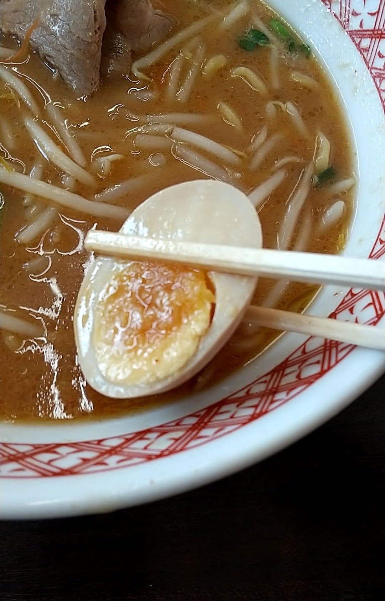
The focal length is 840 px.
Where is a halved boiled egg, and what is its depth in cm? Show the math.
Location: (164, 297)
Opposite edges: (103, 393), (232, 187)
Span in pixels = sqrt((232 - 103)^2 + (393 - 187)^2) = 243 px
True span: about 5.5 cm
Depth = focal length * true span / span in pixels = 840 * 5.5 / 243 = 19.0 cm
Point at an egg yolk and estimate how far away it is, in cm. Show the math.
Location: (151, 322)
Opposite edges: (105, 376), (194, 270)
Span in pixels = sqrt((194 - 105)^2 + (376 - 270)^2) = 138 px
True span: about 3.1 cm
Depth = focal length * true span / span in pixels = 840 * 3.1 / 138 = 18.9 cm
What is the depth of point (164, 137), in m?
0.251
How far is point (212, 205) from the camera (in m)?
0.197
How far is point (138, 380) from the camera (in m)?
0.183
